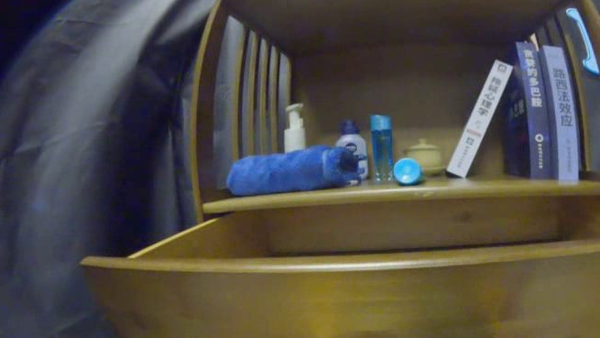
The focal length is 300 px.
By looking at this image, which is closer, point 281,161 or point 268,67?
point 281,161

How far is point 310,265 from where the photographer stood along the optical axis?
132mm

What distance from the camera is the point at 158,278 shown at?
166 mm

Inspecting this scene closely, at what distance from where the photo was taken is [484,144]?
0.55m

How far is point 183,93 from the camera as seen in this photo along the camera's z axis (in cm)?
80.9

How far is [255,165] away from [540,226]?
43.1 centimetres

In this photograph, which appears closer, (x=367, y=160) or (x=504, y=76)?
(x=504, y=76)

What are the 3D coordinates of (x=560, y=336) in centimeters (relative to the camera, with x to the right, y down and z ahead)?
(12.9, 9.6, 8.6)

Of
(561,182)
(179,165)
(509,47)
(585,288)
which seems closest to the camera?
(585,288)

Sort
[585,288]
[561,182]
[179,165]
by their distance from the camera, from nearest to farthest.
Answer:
[585,288]
[561,182]
[179,165]

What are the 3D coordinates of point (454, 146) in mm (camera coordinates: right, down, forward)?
(323, -68, 584)

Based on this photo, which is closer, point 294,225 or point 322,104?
point 294,225

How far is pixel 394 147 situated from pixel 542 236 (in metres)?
0.38

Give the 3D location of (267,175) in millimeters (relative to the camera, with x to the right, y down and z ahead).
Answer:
(-44, 8, 397)

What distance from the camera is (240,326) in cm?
14.5

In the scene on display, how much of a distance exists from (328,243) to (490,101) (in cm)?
37.4

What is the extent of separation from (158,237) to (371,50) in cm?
72.4

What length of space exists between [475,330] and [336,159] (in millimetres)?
301

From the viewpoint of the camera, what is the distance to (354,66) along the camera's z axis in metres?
0.67

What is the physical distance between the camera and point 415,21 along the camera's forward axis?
0.51m

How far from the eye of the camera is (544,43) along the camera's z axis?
389 mm

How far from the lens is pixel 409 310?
114 millimetres

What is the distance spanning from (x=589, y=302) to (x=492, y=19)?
59.3cm
